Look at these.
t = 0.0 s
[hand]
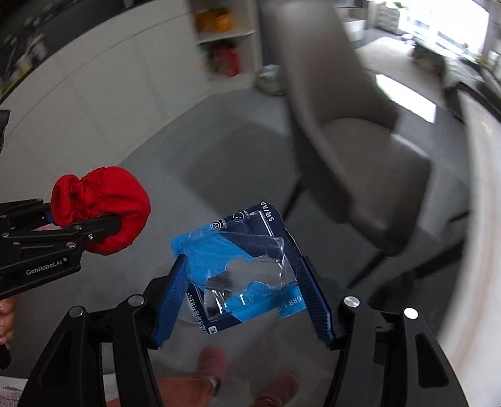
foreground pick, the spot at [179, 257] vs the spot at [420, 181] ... the spot at [179, 257]
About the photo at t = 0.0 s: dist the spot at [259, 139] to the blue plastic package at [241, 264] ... 123.3 centimetres
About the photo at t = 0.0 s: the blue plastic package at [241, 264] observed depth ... 12.6 centimetres
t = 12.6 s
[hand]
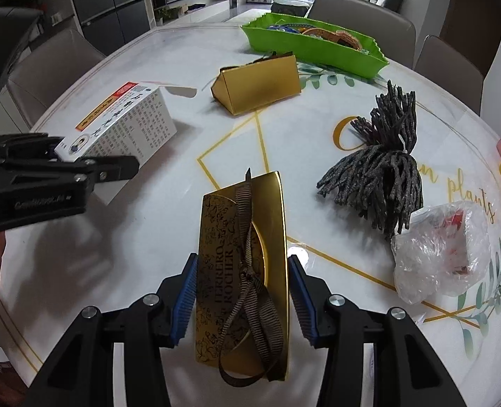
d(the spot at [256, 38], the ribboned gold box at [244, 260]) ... 34.5 centimetres
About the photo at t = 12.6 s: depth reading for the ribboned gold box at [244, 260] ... 10.5 centimetres
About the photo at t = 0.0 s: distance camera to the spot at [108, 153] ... 118.7 centimetres
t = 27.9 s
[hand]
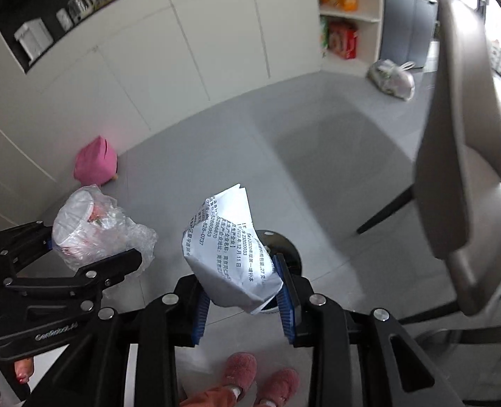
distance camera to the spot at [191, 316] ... 7.2 centimetres
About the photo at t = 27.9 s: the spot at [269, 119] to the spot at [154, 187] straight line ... 74.2 centimetres
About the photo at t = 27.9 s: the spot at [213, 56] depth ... 104.1 centimetres
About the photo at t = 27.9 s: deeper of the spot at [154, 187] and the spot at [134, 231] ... the spot at [154, 187]
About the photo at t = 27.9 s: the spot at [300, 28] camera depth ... 103.8 centimetres
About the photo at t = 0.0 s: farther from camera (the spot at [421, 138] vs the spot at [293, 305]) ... the spot at [421, 138]
